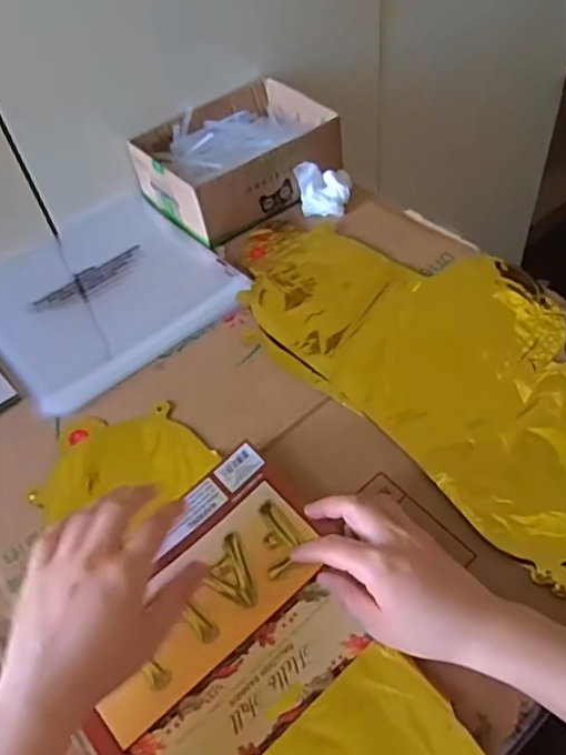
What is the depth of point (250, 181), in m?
0.650
